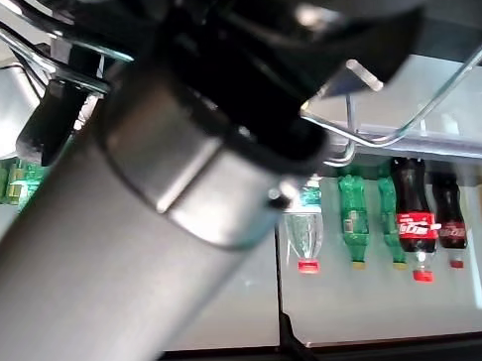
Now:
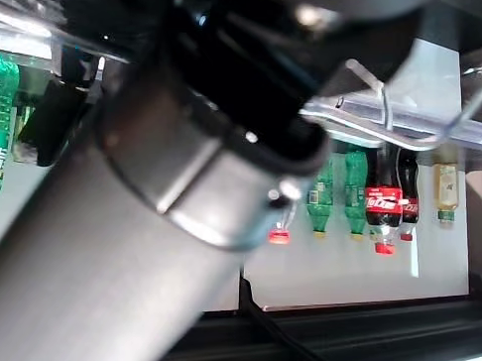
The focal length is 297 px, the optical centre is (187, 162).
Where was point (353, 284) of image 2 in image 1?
[403, 317]
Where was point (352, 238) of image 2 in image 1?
[395, 267]
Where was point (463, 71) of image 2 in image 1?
out of view
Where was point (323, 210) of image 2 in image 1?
[360, 239]
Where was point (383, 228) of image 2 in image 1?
[419, 255]
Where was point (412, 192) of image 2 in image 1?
[456, 216]
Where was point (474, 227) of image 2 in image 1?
out of view
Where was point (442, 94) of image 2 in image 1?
[477, 112]
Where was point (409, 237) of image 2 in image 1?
[459, 264]
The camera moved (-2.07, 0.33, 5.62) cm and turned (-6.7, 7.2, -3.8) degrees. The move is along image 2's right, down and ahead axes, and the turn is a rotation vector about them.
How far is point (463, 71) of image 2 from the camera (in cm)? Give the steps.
In image 1: out of view, so can't triangulate
Depth ≈ 103.4 cm
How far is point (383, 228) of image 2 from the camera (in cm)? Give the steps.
In image 1: (419, 255)
Lens distortion: small
Without the rotation = (419, 255) rotated by (6.7, -7.2, 3.8) degrees = (354, 224)
Disparity in x = 354 - 383 = -29 px
Pixels from centre = 354 - 187 = 167 px
Depth = (focal length * move right - pixels from centre * move ahead) / disparity = (297 * (-2.07) - 167 * 5.62) / (-29) = (-614.79 - 938.54) / (-29) = -1553.33 / (-29) = 53.6 cm
